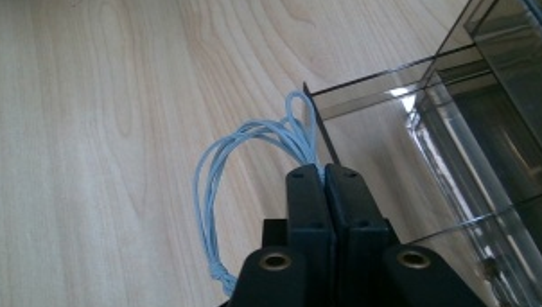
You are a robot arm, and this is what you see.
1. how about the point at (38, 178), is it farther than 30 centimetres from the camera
Nope.
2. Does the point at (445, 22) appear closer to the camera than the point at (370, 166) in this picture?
Nope.
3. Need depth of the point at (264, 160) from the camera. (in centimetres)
22.1
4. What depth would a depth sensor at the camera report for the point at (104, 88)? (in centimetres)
23.9
